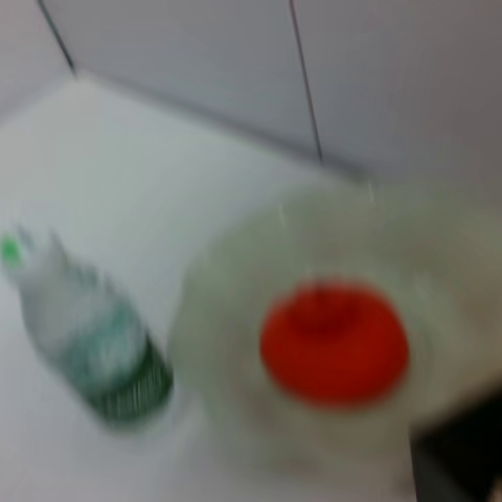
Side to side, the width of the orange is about 82 mm.
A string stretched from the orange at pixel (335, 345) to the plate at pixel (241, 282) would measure 90 mm.
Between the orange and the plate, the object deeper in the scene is the plate.
